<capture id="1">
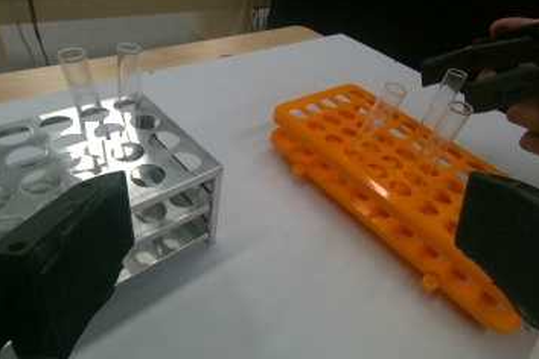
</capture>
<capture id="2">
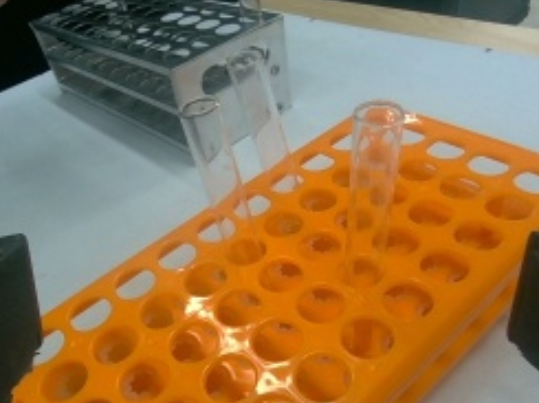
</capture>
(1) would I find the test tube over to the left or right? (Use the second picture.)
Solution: Right
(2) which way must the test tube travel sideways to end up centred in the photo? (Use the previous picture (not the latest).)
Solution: Right
